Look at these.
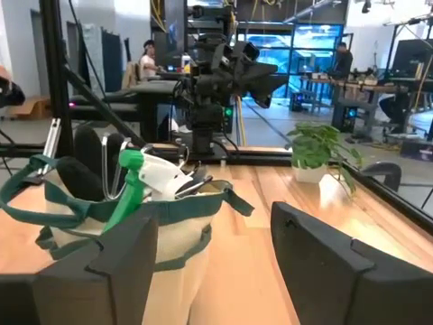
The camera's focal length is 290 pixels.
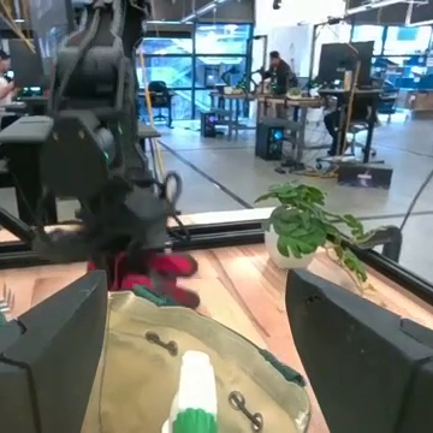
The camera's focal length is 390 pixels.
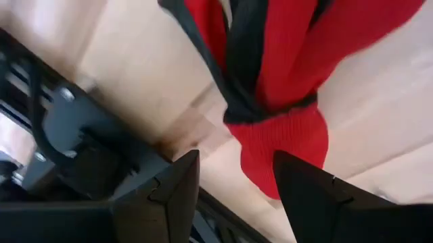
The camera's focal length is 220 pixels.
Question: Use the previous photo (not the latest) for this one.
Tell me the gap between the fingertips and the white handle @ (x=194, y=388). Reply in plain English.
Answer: The distance from the fingertips to the white handle @ (x=194, y=388) is 2.3 inches.

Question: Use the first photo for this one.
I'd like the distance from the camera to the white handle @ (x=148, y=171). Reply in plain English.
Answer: The white handle @ (x=148, y=171) sits 9.3 inches from the camera.

